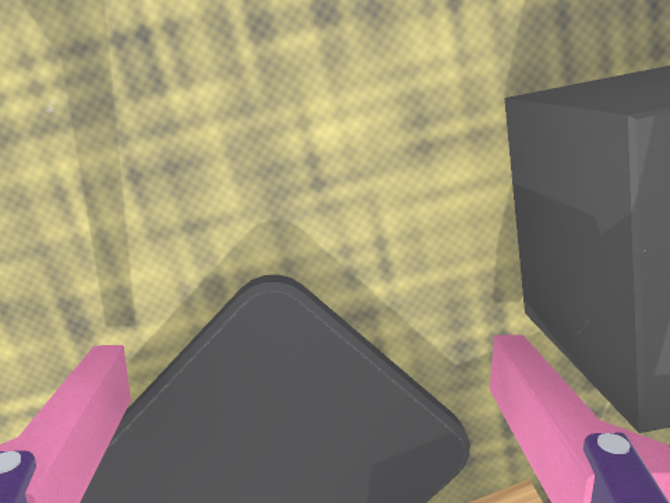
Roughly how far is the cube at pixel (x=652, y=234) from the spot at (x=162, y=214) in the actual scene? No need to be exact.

0.10 m

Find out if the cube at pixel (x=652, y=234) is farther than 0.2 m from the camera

No

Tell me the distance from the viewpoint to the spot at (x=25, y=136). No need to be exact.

0.13 m

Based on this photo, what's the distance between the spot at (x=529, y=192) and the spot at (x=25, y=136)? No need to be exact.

0.11 m

